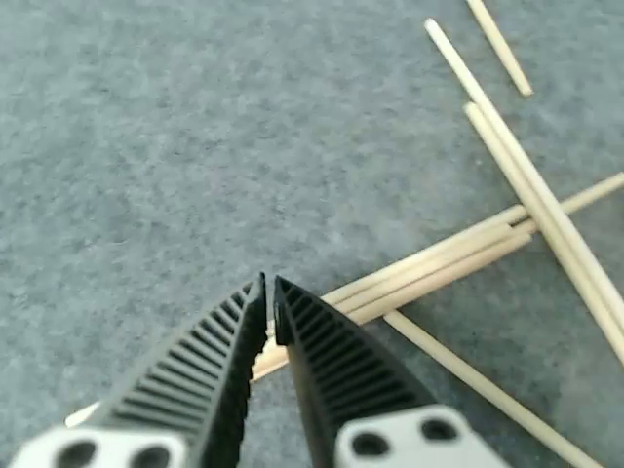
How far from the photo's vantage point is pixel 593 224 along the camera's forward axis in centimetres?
18.2

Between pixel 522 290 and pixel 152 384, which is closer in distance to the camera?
pixel 152 384

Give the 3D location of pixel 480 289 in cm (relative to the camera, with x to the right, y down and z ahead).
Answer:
(6.7, 2.1, 17.3)

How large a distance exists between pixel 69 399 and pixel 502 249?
176mm

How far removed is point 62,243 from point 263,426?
0.117 metres

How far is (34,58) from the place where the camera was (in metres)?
0.235

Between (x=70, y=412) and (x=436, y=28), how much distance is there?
23.7cm

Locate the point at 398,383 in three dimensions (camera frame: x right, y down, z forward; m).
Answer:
(0.018, 0.030, 0.089)

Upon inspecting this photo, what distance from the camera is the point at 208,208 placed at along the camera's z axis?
0.195 metres

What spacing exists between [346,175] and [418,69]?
0.069m

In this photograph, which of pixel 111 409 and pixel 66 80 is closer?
pixel 111 409

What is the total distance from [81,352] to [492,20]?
0.247 metres

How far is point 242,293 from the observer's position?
120 mm

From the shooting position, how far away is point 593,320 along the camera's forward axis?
0.547 feet

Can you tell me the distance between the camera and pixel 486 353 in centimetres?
16.4

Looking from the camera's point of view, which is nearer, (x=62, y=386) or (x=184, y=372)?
(x=184, y=372)

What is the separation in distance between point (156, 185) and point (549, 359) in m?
0.176

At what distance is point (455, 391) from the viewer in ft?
0.526

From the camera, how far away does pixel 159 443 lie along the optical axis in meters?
0.071

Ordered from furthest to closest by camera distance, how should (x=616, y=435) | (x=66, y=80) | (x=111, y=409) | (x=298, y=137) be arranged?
(x=66, y=80) > (x=298, y=137) > (x=616, y=435) > (x=111, y=409)

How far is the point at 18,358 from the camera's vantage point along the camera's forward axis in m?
0.175

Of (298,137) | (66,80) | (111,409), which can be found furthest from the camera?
(66,80)

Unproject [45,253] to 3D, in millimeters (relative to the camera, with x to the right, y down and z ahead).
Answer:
(-115, 8, 192)
